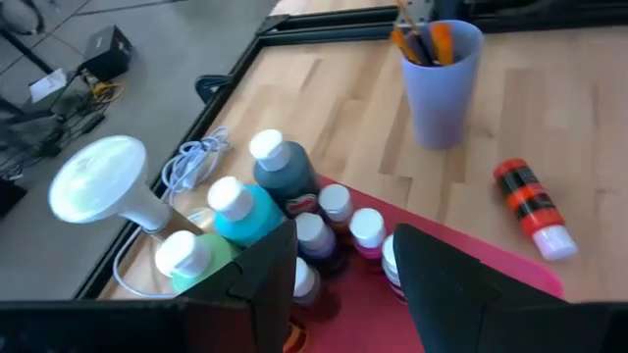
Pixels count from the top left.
**Question:** To bring the larger teal bottle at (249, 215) to the purple cup, is the motion to the right or to the left in the image?
**Answer:** right

**Question:** The larger teal bottle is the goal: which vertical direction on screen gets the purple cup there?
**Answer:** down

